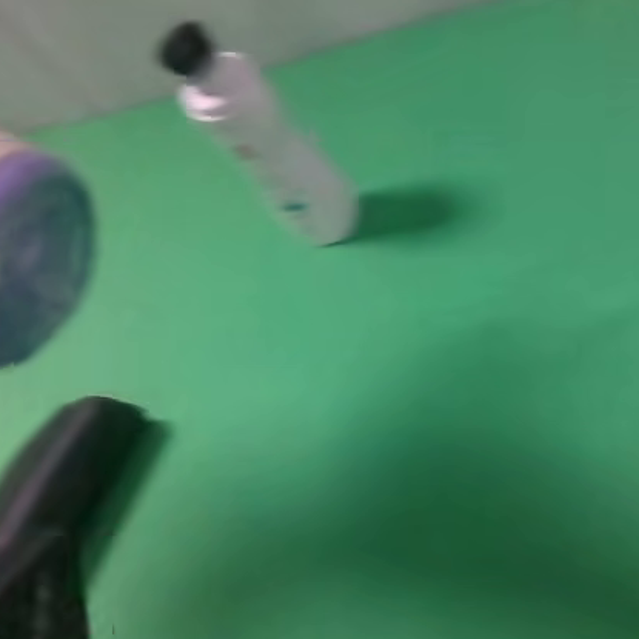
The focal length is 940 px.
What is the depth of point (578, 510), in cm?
40.4
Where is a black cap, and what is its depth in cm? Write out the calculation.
Position in the image: (185, 46)
Edges: (168, 69), (205, 32)
Apparent size = √((205 - 168)² + (69 - 32)²) = 52 px
True size ≈ 2.3 cm
Distance = focal length × true size / apparent size = 940 × 2.3 / 52 = 41.6 cm
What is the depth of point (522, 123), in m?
0.544
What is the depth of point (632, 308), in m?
0.449
